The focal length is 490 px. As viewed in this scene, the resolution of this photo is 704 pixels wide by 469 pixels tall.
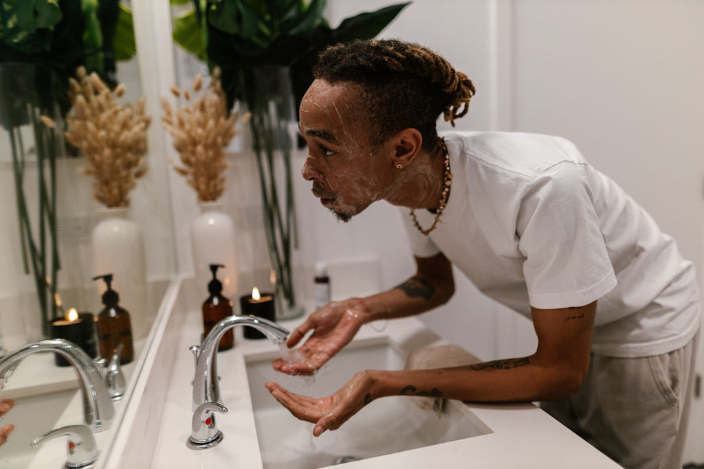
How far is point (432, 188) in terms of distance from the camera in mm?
827

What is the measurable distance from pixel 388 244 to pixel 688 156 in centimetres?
105

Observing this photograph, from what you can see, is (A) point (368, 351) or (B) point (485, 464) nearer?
(B) point (485, 464)

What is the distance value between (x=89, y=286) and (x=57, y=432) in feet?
1.68

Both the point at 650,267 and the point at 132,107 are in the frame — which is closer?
the point at 650,267

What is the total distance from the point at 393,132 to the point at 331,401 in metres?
0.41

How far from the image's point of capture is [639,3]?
5.05 feet

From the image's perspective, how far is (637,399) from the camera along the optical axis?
86cm

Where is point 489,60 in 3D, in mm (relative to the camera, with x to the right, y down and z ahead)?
(434, -547, 1540)

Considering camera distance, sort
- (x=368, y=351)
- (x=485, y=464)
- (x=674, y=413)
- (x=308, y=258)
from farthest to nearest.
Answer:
(x=308, y=258) → (x=368, y=351) → (x=674, y=413) → (x=485, y=464)

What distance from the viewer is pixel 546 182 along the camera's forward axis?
0.71 metres

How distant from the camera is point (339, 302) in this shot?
972 millimetres

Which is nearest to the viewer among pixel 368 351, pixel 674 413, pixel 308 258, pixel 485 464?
pixel 485 464

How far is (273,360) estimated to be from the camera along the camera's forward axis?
3.51 ft

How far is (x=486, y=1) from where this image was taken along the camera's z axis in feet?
4.94

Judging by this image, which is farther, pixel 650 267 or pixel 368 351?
pixel 368 351

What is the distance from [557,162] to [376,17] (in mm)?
622

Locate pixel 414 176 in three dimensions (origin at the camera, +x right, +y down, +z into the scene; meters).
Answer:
(0.10, -0.09, 0.79)

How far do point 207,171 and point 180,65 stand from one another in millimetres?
334

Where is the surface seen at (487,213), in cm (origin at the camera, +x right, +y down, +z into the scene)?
(22, -3, 79)

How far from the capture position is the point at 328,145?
715mm

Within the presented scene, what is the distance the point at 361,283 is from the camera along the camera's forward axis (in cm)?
148

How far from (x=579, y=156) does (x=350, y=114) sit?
0.38 meters
